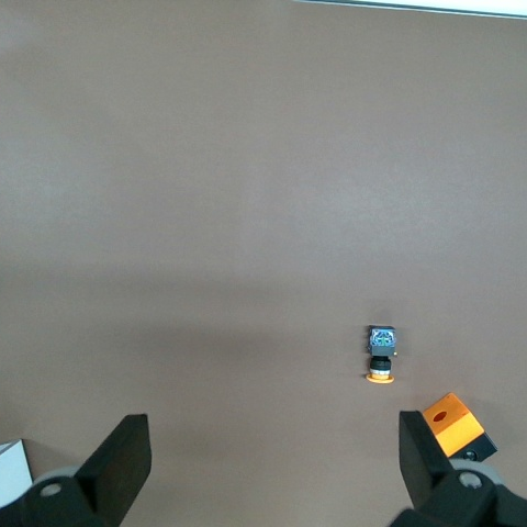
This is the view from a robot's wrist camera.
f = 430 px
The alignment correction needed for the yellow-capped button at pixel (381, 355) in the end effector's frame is 0.125 meters right and 0.114 meters down.
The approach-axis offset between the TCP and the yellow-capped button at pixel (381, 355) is 0.415 meters.
